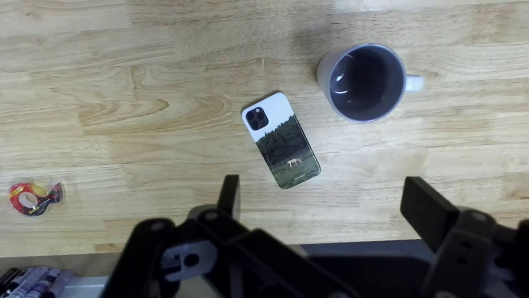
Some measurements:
(1) Compare the depth of the mug and the tape dispenser. Which is farther?
A: the tape dispenser
B: the mug
Solution: A
(2) Roughly how long would you say the phone is?
A: 0.153 m
B: 0.095 m
C: 0.058 m
Solution: A
(3) For the phone, is its width over 0.03 m?
A: Yes
B: No
Solution: A
